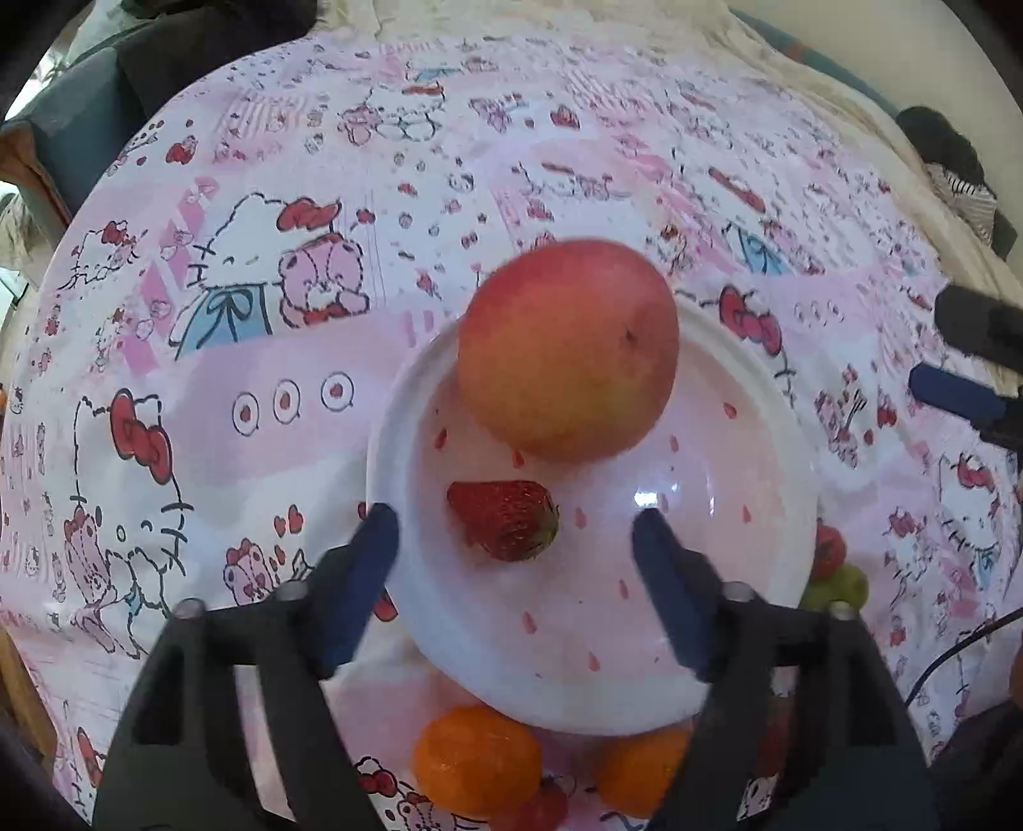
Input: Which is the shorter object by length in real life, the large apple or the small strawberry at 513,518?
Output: the small strawberry
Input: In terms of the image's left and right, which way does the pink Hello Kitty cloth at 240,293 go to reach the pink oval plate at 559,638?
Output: right
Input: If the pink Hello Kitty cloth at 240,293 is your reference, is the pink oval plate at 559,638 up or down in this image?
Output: down
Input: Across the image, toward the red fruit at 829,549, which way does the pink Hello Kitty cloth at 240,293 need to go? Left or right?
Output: right
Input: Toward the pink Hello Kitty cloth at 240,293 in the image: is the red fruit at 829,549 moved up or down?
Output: up
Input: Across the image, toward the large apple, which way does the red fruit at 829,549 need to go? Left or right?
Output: left
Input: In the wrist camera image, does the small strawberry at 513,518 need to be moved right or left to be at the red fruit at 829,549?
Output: right
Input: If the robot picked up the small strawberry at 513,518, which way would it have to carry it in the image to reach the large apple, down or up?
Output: up
